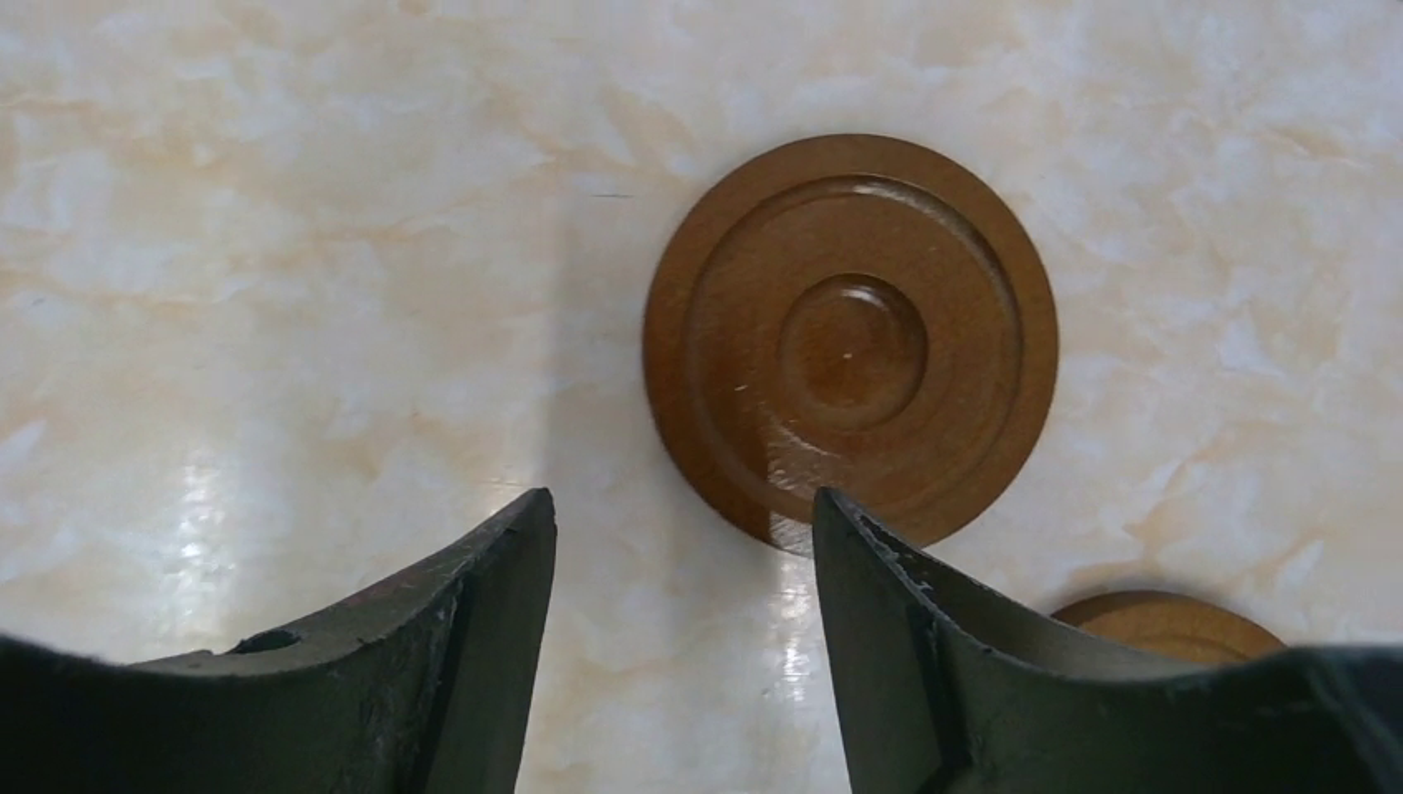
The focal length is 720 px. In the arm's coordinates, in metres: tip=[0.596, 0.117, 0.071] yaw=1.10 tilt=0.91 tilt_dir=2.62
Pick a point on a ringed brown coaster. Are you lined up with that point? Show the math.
Ringed brown coaster: pixel (849, 323)
Where the gripper would land if lowered vertically: (674, 485)
Offset right in the picture ≈ 0.045 m
Offset up in the picture ≈ 0.043 m
Picture right, in the arm's axes = (cos(yaw), sin(yaw)) = (cos(1.10), sin(1.10)) = (0.454, 0.891)
Picture up, in the arm's axes = (-sin(yaw), cos(yaw)) = (-0.891, 0.454)
Move = offset right × picture right + offset up × picture up = 0.045 × (0.454, 0.891) + 0.043 × (-0.891, 0.454) = (-0.018, 0.060) m
Target = tip + move = (0.596, 0.117) + (-0.018, 0.060) = (0.578, 0.177) m
Length of the move = √((-0.018)² + 0.060²) = 0.063 m
Lined up (within 0.02 m)? 0.063 ≥ 0.02, so no
